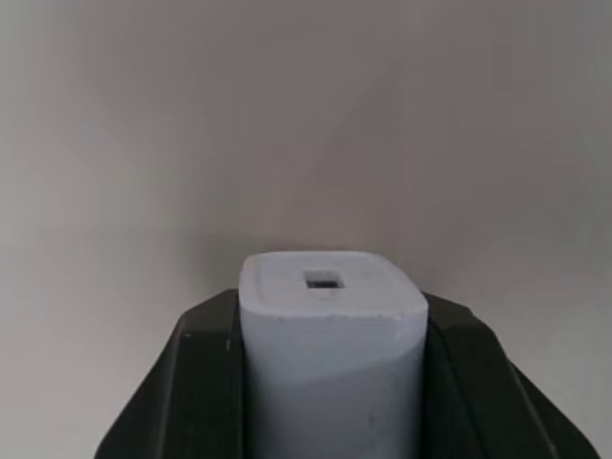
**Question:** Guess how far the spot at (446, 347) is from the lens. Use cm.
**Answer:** Around 7.4 cm

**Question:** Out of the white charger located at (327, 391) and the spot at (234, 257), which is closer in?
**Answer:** The white charger located at (327, 391)

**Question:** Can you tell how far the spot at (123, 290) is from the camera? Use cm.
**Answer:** Around 10.1 cm

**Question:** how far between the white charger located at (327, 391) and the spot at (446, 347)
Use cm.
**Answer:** Around 1.4 cm

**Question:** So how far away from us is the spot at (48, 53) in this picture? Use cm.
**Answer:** Around 9.6 cm

